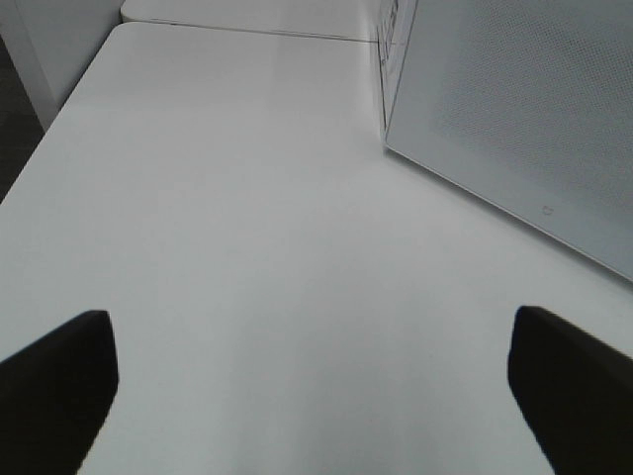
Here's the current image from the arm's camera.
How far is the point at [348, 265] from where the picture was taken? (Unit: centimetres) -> 44 cm
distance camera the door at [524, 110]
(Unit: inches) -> 15 in
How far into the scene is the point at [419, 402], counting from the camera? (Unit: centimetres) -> 36 cm
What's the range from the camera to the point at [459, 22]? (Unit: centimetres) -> 41 cm
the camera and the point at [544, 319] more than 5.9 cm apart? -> Yes
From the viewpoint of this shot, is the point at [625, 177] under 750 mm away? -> Yes
